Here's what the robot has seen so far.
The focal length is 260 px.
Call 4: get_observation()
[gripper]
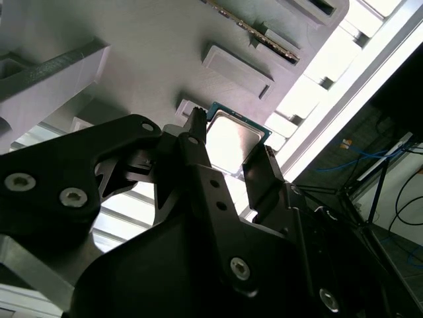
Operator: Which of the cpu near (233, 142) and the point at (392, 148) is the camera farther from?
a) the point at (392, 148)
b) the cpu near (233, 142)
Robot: a
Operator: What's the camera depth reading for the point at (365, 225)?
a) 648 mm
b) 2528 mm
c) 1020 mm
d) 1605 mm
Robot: c
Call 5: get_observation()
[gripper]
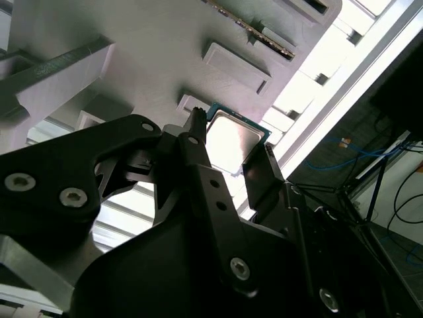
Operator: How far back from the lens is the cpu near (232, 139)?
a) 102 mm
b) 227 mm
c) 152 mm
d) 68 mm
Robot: c
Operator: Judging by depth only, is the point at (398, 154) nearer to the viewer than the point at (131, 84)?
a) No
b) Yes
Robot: a
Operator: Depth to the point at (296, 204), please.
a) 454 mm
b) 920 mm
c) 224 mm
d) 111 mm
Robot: d
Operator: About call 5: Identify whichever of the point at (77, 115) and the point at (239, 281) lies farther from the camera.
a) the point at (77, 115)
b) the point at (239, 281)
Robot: a
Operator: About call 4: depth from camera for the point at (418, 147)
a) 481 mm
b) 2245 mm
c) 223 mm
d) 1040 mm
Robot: d
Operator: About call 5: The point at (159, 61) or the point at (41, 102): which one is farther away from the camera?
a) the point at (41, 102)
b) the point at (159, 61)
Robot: b
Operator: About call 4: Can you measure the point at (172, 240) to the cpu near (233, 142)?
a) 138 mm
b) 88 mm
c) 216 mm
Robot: b
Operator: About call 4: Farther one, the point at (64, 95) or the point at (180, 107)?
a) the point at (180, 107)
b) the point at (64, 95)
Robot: a
